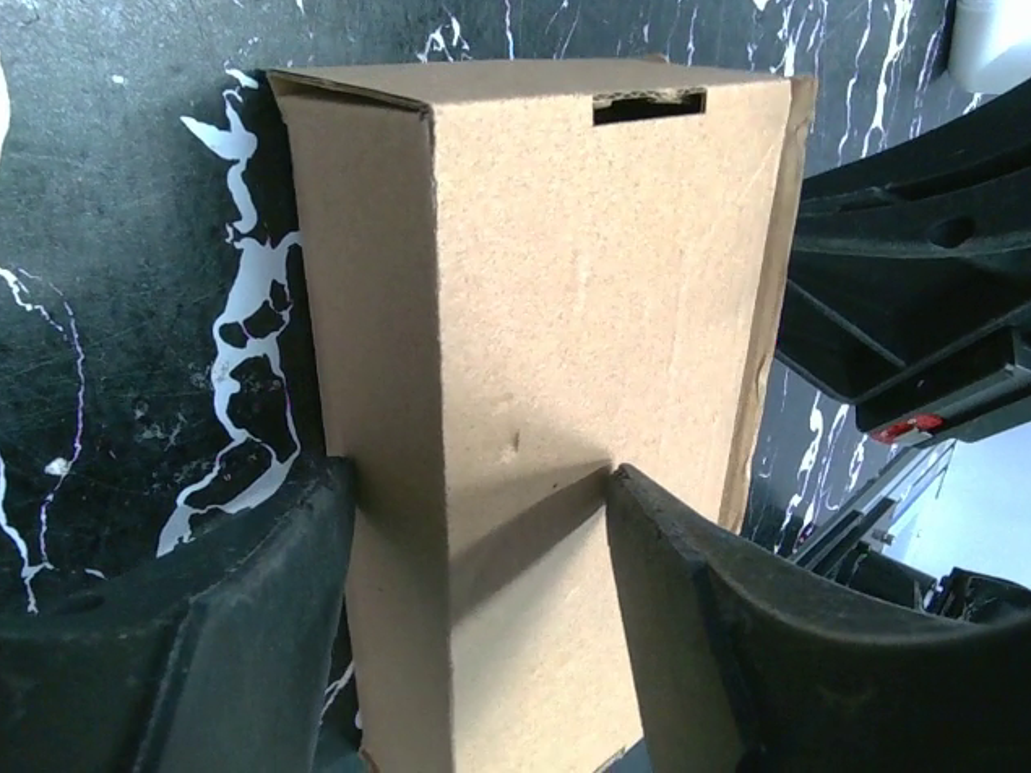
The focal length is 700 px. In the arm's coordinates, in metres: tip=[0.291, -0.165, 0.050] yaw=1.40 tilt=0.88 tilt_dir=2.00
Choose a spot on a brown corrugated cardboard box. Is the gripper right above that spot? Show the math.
Brown corrugated cardboard box: at (546, 203)
Spot straight below the gripper: (477, 473)
Offset right in the picture ≈ -0.005 m, ignoring height (the point only appears right of the landing spot because of the viewpoint)
Offset up in the picture ≈ 0.059 m
Picture right, in the arm's axes = (cos(yaw), sin(yaw)) = (cos(1.40), sin(1.40)) = (0.170, 0.985)
Picture up, in the arm's axes = (-sin(yaw), cos(yaw)) = (-0.985, 0.170)
Move = offset right * picture right + offset up * picture up = -0.005 * (0.170, 0.985) + 0.059 * (-0.985, 0.170) = (-0.059, 0.005) m
Target = tip + move = (0.291, -0.165) + (-0.059, 0.005) = (0.232, -0.160) m
Length of the move = sqrt((-0.059)^2 + 0.005^2) = 0.059 m
Lined up (within 0.02 m)? 0.059 >= 0.02, so no
